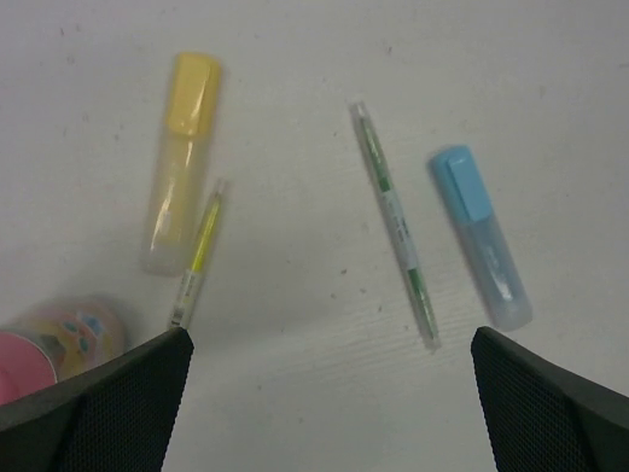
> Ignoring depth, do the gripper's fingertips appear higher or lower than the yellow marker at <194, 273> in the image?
lower
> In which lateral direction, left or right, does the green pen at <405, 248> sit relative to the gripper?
right
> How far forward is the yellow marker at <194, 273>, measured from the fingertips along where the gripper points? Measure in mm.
97 mm
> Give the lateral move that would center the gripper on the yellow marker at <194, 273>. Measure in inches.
left: 3.1 in
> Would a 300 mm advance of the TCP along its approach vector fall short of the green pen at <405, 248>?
no
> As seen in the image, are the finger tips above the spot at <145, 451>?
yes
